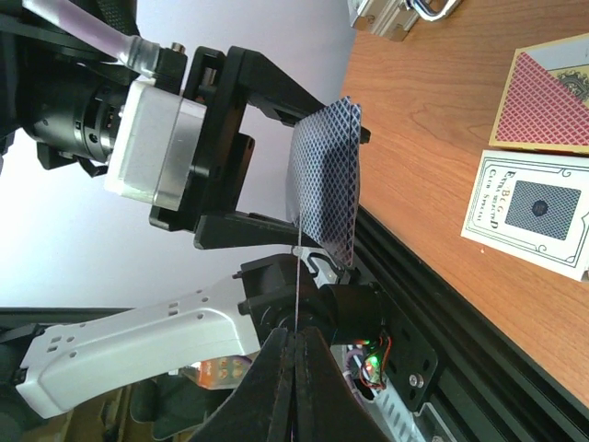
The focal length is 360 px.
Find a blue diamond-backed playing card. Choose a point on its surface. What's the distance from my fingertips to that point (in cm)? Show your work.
Where the fingertips would meet: pixel (298, 348), depth ≈ 9.5 cm
Blue diamond-backed playing card: pixel (528, 207), depth ≈ 22.0 cm
Ahead = object depth − fingertip depth = 22.0 − 9.5 = 12.5 cm
Right of the fingertips ≈ 14.3 cm
Down from the fingertips ≈ -4.2 cm
Distance = √(ahead² + right² + down²) = √(12.5² + 14.3² + (-4.2)²) = 19.5 cm
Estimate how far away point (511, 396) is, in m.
0.242
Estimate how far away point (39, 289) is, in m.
0.597
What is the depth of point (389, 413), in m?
0.362
